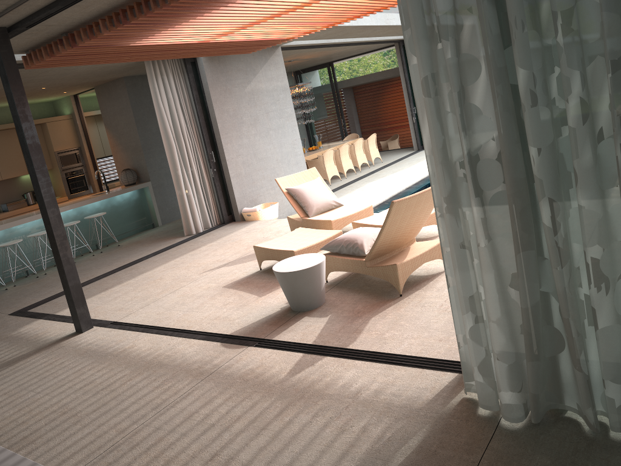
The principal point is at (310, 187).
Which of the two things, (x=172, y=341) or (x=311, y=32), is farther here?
(x=311, y=32)

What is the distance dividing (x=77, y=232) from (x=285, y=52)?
19.5ft

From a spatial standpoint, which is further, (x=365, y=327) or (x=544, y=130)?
(x=365, y=327)

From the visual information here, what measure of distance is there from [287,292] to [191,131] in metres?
5.20

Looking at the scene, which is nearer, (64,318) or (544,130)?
(544,130)

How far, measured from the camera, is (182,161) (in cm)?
886

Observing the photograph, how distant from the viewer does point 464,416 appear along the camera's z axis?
270cm

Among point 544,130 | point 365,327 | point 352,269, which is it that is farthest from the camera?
point 352,269

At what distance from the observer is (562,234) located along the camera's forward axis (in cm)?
226

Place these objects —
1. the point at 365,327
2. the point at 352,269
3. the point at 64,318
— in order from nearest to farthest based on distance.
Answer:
the point at 365,327, the point at 352,269, the point at 64,318

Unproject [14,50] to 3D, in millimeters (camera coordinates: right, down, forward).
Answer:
(-3259, -1517, 5896)

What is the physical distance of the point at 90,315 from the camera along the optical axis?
5296 millimetres

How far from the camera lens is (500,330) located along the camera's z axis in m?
2.49

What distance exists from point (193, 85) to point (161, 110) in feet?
2.35

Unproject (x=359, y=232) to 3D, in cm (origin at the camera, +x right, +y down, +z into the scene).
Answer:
(46, 42, 502)

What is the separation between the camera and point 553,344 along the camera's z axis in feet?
8.26

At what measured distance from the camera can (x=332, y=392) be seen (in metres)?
3.19

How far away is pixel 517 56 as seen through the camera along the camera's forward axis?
218 cm

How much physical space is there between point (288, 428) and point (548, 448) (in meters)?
1.31

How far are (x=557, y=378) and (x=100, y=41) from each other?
506 centimetres

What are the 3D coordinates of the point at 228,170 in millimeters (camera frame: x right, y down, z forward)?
(-1412, -306, 9207)

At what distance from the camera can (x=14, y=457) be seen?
2757mm

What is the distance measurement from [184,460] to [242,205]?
21.9ft
